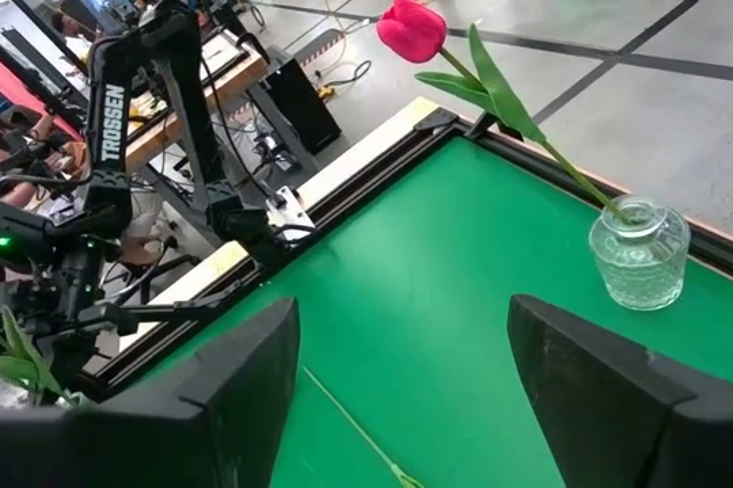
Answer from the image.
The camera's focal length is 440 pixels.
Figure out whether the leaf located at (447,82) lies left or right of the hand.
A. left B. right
B.
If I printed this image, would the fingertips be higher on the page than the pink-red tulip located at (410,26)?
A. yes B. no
B.
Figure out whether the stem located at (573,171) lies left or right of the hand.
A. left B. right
B.
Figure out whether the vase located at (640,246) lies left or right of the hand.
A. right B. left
A.
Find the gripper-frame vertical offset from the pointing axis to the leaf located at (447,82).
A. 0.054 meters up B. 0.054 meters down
A.
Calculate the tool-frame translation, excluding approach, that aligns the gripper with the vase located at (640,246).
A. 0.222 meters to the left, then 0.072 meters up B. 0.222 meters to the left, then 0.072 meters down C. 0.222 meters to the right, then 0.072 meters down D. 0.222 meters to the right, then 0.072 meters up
C.
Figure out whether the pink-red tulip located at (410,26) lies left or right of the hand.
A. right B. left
A.
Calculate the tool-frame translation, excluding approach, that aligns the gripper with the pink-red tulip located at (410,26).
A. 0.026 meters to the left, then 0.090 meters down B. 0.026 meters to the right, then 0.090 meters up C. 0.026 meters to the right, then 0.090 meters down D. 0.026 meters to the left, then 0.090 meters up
B.
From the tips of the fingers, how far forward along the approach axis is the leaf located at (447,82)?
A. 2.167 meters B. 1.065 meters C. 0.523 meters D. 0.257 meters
D.
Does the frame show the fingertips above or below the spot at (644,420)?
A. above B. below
A.
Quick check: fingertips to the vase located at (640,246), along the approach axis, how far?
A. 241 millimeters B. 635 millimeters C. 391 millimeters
A.
